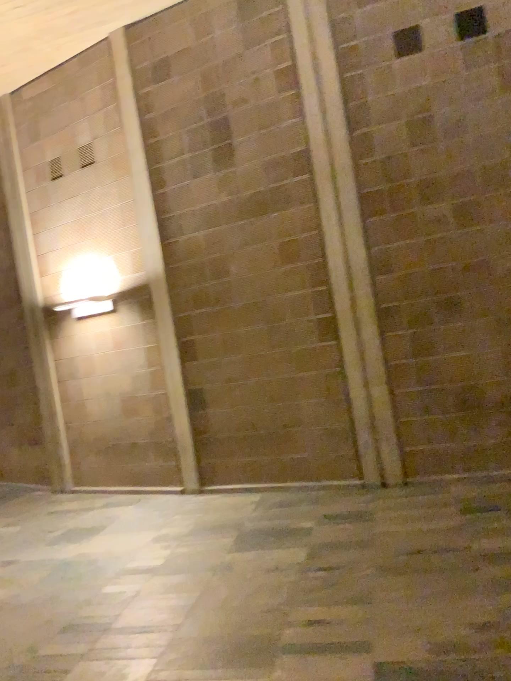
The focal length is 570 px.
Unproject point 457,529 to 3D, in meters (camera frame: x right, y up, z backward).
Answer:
(1.36, -1.31, -3.76)

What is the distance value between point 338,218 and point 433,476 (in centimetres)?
239

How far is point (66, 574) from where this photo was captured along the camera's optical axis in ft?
13.3

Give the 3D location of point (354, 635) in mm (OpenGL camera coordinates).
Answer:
(475, -1443, -2693)

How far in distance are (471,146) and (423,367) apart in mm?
1870

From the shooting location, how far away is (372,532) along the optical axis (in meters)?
3.96

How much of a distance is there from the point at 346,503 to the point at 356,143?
3.08m

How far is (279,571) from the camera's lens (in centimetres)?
355

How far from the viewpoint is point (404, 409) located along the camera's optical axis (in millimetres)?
4918

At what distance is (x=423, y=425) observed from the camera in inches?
192

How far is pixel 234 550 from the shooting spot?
4.01 m

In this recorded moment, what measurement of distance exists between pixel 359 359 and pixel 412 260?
0.96 metres

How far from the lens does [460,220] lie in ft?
15.4

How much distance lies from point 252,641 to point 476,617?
108 cm

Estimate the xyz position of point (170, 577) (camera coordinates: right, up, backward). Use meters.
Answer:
(-0.55, -1.61, -3.73)

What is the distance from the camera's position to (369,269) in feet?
16.1

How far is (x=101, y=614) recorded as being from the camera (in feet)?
11.0

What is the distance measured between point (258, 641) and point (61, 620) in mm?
1325
